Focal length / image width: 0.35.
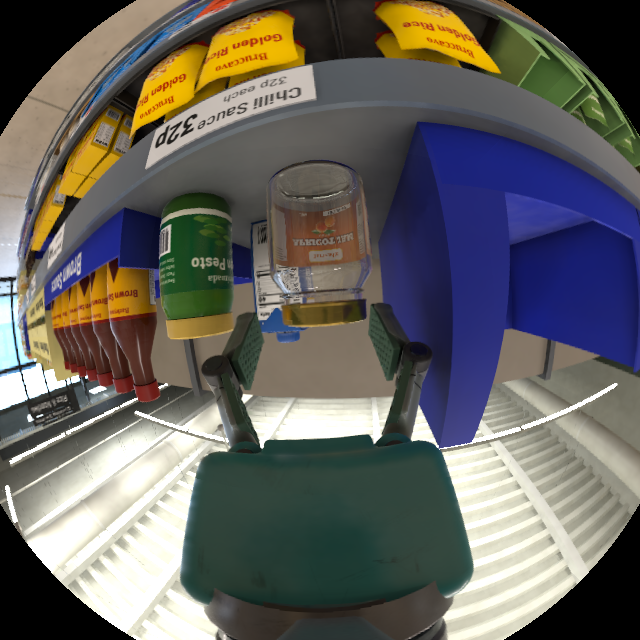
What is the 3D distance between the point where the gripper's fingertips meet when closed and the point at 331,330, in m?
0.457

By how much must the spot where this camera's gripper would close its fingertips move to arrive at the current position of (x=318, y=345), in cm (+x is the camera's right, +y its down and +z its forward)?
(-0.1, 6.2, 46.6)

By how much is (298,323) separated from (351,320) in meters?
0.032

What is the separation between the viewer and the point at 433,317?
111 millimetres

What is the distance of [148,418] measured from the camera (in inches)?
106.38

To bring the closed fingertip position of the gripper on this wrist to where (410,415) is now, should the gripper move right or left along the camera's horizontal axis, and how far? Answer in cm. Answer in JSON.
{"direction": "right", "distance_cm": 3.8}

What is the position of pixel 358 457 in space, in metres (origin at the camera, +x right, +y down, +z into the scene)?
(0.010, 0.035, 0.048)

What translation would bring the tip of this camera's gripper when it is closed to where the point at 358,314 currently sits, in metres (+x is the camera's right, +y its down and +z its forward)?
(0.027, -0.010, 0.000)

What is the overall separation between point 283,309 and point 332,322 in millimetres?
36

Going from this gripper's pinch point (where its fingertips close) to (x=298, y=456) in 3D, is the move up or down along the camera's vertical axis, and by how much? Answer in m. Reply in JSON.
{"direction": "down", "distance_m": 0.029}

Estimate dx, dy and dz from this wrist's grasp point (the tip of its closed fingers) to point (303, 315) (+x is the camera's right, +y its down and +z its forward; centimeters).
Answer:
(-0.7, -1.0, -0.5)

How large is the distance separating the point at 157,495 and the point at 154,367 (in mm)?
5097

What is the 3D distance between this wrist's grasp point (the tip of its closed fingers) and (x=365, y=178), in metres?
0.121

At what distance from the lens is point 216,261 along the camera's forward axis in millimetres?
146

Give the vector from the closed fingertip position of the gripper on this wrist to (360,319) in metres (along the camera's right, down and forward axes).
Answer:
(0.028, -0.007, 0.002)

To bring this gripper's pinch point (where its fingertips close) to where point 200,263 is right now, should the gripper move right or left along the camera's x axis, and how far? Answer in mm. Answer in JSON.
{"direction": "left", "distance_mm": 80}

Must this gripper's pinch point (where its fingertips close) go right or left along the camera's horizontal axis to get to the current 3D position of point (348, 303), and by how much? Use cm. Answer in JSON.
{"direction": "right", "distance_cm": 2.0}

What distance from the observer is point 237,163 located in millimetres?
108

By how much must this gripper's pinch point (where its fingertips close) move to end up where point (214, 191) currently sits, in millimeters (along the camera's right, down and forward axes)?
(-78, -105, 1)

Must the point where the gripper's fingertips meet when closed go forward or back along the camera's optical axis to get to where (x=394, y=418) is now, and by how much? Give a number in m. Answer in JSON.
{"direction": "back", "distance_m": 0.063}
